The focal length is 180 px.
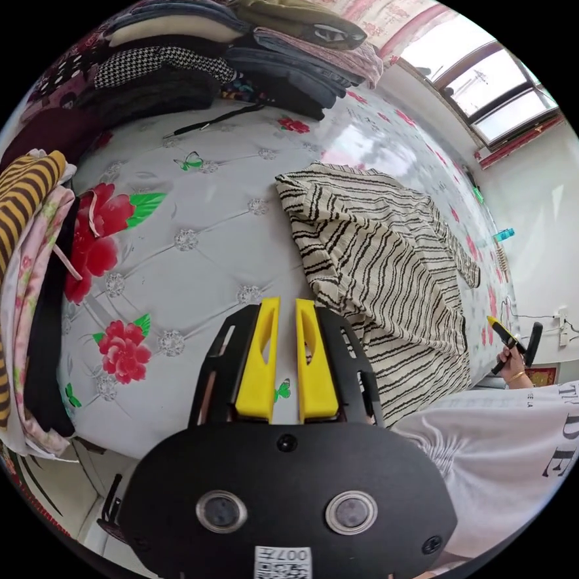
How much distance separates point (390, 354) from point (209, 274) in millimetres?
352

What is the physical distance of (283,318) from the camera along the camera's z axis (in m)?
0.27

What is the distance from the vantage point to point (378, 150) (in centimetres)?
52.2

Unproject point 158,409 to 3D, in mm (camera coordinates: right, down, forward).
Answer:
(-185, 165, 184)

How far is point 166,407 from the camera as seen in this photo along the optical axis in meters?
0.19

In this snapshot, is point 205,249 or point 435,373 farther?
point 435,373

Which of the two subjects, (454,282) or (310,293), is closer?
(310,293)

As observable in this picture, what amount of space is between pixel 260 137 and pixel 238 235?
0.28 metres

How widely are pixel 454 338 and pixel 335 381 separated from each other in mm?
596

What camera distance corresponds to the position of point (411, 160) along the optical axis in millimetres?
621

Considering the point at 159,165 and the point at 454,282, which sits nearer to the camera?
the point at 159,165

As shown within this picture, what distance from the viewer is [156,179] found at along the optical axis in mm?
253

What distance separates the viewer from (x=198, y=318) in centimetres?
23.7

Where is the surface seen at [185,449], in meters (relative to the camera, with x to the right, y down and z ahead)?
(-0.033, 0.049, 0.038)

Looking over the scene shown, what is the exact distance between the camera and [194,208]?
10.49 inches

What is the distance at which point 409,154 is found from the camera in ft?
2.08

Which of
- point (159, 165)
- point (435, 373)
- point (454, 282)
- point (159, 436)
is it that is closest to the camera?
point (159, 436)

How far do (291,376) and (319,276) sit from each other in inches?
6.38

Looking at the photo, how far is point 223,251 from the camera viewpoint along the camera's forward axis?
269mm

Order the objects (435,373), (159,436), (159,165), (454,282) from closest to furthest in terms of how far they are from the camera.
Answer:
(159,436) < (159,165) < (435,373) < (454,282)

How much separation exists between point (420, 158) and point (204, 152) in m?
1.04

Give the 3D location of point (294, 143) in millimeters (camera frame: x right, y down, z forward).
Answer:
(11, -367, 380)

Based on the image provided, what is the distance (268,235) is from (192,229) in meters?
0.12
